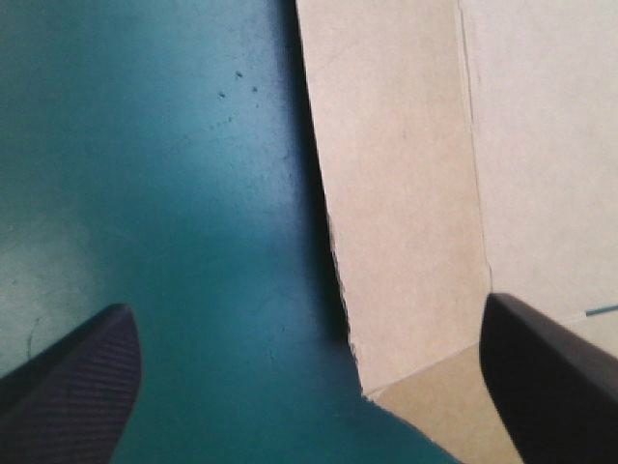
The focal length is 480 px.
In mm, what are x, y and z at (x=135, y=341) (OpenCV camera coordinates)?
(-41, 33, 117)

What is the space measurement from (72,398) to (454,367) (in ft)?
0.73

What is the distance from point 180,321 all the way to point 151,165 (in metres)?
0.08

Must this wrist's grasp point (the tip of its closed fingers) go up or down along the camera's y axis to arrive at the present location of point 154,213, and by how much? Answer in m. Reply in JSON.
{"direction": "up", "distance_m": 0.029}

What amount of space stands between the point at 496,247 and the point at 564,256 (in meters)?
0.04

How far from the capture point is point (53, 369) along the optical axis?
86mm

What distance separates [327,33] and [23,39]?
0.15 meters

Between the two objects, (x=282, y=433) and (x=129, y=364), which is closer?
(x=129, y=364)

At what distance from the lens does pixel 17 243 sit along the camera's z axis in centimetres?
23.5

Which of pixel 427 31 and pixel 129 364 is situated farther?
pixel 427 31

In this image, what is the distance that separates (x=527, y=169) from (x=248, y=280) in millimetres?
166

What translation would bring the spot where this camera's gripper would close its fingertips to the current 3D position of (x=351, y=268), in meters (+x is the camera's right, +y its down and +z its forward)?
(0.023, 0.000, 0.133)

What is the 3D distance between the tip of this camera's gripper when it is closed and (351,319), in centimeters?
13.9

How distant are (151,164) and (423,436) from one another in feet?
0.69

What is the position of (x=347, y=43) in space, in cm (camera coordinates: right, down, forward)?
(2.1, -8.3, 24.2)

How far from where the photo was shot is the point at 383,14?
0.25 meters

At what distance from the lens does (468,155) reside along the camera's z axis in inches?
10.33

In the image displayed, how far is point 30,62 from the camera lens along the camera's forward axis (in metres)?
0.23

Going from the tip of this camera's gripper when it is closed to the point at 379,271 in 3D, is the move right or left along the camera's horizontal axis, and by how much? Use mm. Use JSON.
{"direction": "right", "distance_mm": 39}

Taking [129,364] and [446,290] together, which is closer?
[129,364]

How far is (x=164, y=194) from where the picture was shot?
243 millimetres

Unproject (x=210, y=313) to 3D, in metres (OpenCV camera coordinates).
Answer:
(-0.050, 0.055, 0.249)

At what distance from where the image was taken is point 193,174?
0.24m

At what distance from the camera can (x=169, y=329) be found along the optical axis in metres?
0.25

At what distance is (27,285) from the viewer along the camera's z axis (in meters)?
0.24
